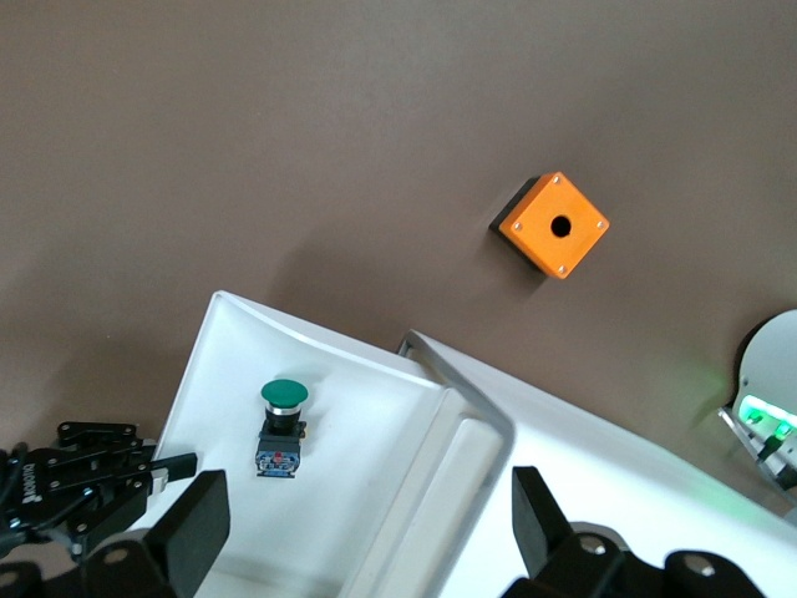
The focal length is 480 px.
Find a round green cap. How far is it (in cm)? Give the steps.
Pixel: (283, 393)
Opposite edges: (262, 393), (308, 393)
Apparent size = 308 - 262 = 46 px
Real size ≈ 3.7 cm
Depth = focal length × real size / apparent size = 480 × 3.7 / 46 = 38.6 cm
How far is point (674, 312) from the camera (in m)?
0.57
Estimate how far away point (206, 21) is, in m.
0.44
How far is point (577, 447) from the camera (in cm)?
25.9
